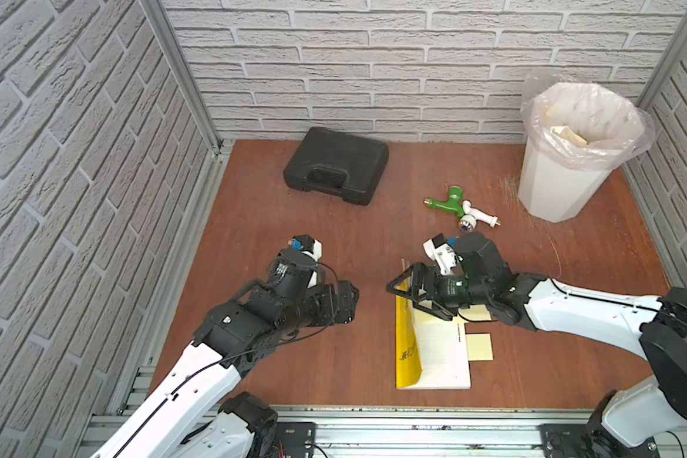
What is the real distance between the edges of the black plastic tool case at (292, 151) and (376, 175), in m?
0.243
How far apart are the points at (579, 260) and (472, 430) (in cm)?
45.1
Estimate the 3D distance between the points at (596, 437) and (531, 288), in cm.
26.3
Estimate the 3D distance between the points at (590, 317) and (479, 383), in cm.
37.3
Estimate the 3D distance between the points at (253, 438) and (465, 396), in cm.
38.8
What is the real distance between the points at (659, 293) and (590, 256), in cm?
15.8
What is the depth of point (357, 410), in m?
0.819
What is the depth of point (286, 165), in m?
1.098
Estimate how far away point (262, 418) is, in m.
0.658
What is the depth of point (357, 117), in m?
1.200
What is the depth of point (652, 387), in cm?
54.0
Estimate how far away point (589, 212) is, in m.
1.091
